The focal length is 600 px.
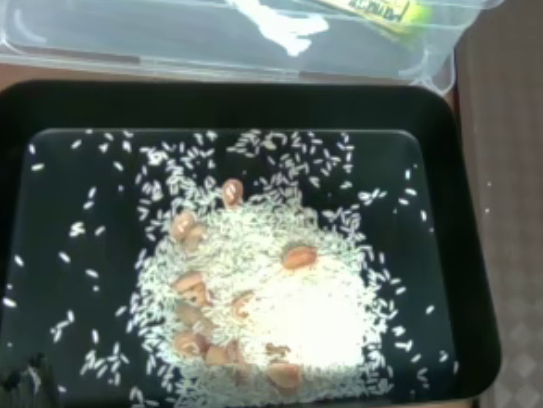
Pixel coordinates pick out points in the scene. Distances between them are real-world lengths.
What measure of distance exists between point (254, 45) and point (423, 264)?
172 mm

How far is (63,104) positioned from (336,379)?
22.4cm

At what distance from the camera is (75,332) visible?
336 mm

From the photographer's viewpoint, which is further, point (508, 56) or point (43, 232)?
point (508, 56)

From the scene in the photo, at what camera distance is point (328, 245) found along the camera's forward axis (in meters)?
0.363

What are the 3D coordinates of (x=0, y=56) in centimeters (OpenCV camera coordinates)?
(-17.1, -9.4, 39.6)

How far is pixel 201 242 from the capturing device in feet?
1.169

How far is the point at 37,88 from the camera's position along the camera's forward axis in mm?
355

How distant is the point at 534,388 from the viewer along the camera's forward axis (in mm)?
341

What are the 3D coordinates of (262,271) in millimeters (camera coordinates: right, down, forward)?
(-4, 38, 351)

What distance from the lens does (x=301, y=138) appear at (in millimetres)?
391

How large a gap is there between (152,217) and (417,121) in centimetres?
17.8

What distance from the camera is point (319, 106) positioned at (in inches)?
15.22

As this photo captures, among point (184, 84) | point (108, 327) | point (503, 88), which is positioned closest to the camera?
point (108, 327)

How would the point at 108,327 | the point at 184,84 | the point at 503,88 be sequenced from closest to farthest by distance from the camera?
1. the point at 108,327
2. the point at 184,84
3. the point at 503,88

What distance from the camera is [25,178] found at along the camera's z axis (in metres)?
0.367

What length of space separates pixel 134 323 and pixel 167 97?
0.441 feet

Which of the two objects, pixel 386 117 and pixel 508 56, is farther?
pixel 508 56

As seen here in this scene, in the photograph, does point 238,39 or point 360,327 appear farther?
point 238,39

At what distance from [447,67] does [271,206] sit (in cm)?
16.1

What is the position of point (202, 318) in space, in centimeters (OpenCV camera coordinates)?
(-3.6, 6.2, 33.9)

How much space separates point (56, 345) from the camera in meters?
0.333

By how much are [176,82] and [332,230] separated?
129mm
